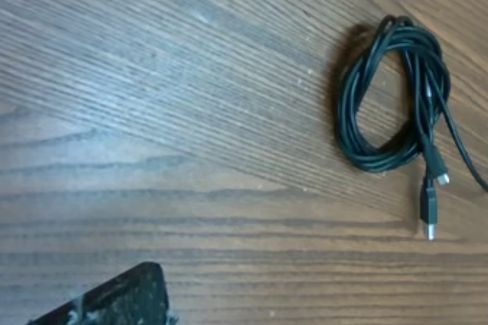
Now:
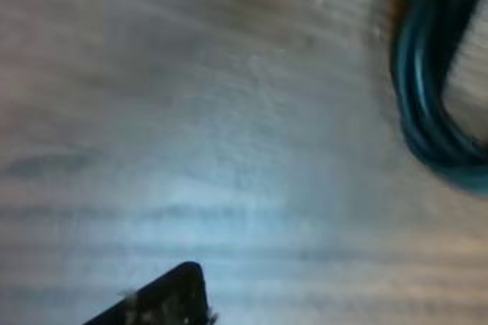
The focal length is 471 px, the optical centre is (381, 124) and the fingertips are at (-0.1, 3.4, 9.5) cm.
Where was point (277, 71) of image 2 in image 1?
[280, 115]
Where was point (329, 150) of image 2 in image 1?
[302, 154]
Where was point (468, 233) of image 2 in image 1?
[366, 205]
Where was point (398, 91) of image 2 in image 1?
[337, 126]
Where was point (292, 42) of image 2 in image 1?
[288, 101]
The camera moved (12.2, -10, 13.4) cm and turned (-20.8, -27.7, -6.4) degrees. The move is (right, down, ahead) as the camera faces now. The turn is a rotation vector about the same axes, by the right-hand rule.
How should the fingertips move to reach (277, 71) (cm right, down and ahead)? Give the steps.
Same point in image 1: (280, 115)
Lens distortion: small
Without the rotation = (280, 115) rotated by (20.8, 27.7, 6.4) degrees = (529, -69)
Disparity in x = 529 - 277 = 252 px
Pixels from centre = 529 - 381 = 148 px
Depth = (focal length × move right - pixels from centre × move ahead) / disparity = (471 × 12.2 - 148 × 13.4) / 252 = (5746.2 - 1983.2) / 252 = 3763 / 252 = 14.9 cm
Right of the camera = (x - centre x) × depth / focal length = (277 - 381) × 14.9 / 471 = -3.3 cm
Down from the camera = (y - centre y) × depth / focal length = (71 - 124) × 14.9 / 471 = -1.7 cm
From the fingertips = (right, down, depth) - fingertips = (-3.3, -1.7, 14.9) - (-0.1, 3.4, 9.5) = (-3.2, -5.1, 5.4) cm
Between the fingers? no
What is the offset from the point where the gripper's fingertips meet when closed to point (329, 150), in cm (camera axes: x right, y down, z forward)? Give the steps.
Same point in image 1: (302, 154)
Lens distortion: small
Without the rotation = (302, 154) rotated by (20.8, 27.7, 6.4) degrees = (547, -23)
Disparity in x = 547 - 329 = 218 px
Pixels from centre = 547 - 381 = 166 px
Depth = (focal length × move right - pixels from centre × move ahead) / disparity = (471 × 12.2 - 166 × 13.4) / 218 = (5746.2 - 2224.4) / 218 = 3521.8 / 218 = 16.2 cm
Right of the camera = (x - centre x) × depth / focal length = (329 - 381) × 16.2 / 471 = -1.8 cm
Down from the camera = (y - centre y) × depth / focal length = (150 - 124) × 16.2 / 471 = 0.9 cm
From the fingertips = (right, down, depth) - fingertips = (-1.8, 0.9, 16.2) - (-0.1, 3.4, 9.5) = (-1.7, -2.5, 6.7) cm
Between the fingers? no
